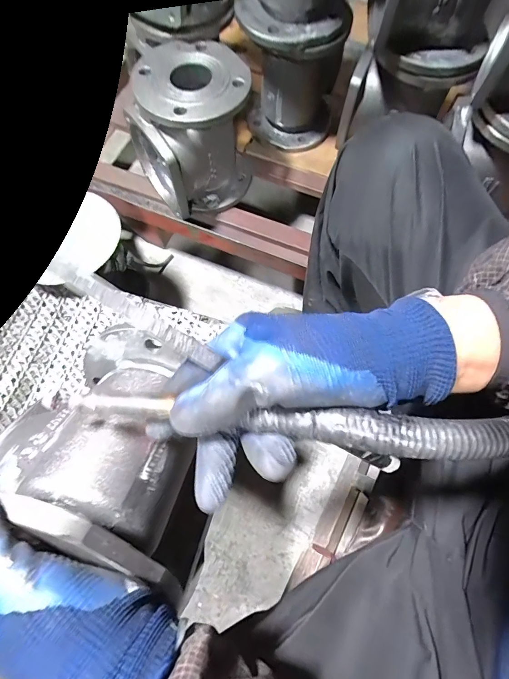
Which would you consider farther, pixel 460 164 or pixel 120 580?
pixel 460 164

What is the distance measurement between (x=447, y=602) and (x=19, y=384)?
53.6cm

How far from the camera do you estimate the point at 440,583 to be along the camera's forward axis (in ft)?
0.852

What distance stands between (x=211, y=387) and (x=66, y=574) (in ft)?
0.397

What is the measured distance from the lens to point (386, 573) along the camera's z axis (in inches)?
12.07

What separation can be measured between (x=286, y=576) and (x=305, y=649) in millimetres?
374

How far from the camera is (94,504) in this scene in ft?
0.817

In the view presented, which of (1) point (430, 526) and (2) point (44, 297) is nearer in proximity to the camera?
(1) point (430, 526)

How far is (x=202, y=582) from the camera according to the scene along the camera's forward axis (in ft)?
1.902

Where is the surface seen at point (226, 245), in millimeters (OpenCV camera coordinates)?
(-51, -173, 656)

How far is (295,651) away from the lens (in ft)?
0.810

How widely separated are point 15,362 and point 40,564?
1.334 feet

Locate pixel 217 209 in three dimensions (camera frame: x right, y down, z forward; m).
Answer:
(-0.071, -0.252, 0.691)

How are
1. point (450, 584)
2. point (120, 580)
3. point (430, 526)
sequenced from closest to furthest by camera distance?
point (120, 580) → point (450, 584) → point (430, 526)

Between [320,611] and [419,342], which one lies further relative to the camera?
[320,611]

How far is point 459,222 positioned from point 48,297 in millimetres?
539

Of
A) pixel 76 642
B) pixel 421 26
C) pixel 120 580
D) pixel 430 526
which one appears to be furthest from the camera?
pixel 421 26

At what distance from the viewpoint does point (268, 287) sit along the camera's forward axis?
776mm

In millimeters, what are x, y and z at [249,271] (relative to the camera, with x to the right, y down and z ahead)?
(-11, -150, 782)

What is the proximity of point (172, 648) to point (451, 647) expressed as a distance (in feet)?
0.617

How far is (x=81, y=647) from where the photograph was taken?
164mm

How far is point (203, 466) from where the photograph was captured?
0.665 ft

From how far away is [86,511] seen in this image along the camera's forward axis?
24.8cm
